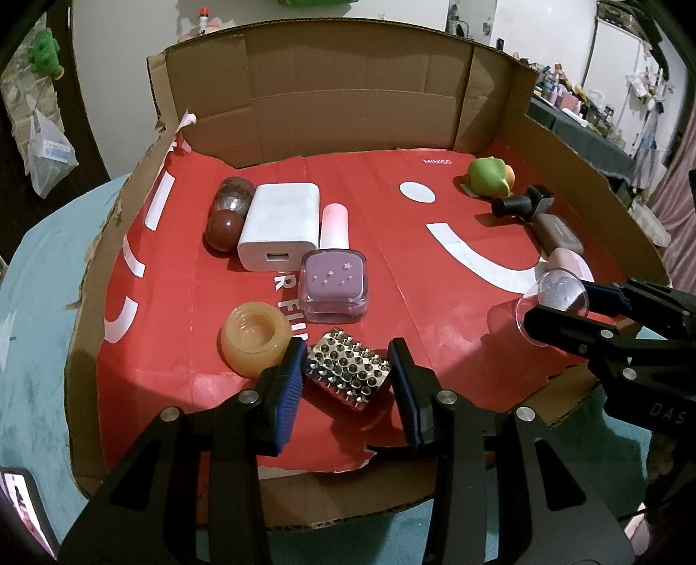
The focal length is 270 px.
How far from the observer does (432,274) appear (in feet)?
0.527

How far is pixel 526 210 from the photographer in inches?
7.41

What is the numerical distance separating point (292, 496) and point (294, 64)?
0.279 metres

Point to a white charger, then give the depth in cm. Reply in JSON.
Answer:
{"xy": [280, 226], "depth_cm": 14.5}

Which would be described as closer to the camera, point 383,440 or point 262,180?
point 383,440

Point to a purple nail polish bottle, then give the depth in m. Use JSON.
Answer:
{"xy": [334, 284], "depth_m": 0.130}

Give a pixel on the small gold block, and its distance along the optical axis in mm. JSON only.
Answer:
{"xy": [346, 373], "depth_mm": 100}

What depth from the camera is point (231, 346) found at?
10.8 cm

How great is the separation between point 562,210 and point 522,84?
0.150m

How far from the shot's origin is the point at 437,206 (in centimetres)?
20.7

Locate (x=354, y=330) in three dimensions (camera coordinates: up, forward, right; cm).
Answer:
(-2.7, 13.6, 0.5)

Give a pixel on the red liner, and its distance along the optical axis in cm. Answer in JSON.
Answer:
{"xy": [434, 269], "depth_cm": 16.3}

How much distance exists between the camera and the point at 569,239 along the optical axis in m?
0.171

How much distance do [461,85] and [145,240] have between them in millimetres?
308

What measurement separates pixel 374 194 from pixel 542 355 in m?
0.171

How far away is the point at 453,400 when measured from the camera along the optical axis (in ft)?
0.241

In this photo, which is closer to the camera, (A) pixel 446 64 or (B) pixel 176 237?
(B) pixel 176 237

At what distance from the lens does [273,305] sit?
0.143 metres

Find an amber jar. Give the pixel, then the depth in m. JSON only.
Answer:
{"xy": [255, 336], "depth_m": 0.118}

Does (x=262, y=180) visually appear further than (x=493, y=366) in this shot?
Yes

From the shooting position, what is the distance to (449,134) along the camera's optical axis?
0.255 metres

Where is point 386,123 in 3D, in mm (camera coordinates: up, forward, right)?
(153, 234, 40)
